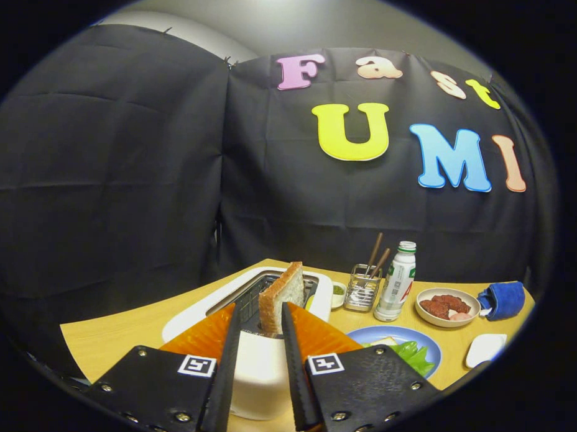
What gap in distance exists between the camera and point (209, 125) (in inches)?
34.72

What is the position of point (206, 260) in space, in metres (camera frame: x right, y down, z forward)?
(-0.425, 0.267, 0.982)

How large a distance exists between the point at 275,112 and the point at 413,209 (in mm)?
785

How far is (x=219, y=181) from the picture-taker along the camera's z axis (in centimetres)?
99.0

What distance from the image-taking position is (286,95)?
861 millimetres

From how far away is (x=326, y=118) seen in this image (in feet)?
2.600

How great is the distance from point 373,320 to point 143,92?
1.197 m

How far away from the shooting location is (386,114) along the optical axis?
690 mm

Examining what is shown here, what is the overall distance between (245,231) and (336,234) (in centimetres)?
43.2

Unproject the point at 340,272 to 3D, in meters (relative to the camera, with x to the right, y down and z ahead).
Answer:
(0.210, 0.251, 0.761)

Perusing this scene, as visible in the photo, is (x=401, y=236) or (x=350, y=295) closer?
(x=350, y=295)

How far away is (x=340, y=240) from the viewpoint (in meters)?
0.763

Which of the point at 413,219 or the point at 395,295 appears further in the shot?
the point at 413,219

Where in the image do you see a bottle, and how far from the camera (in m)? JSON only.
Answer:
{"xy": [398, 282], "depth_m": 0.362}

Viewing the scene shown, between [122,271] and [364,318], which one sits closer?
[364,318]

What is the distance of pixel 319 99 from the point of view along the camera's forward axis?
2.642 ft

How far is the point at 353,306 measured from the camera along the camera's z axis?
0.441 metres

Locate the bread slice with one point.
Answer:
(283, 295)

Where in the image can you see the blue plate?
[421,339]

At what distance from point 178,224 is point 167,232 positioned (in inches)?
2.61

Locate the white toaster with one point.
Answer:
(257, 365)
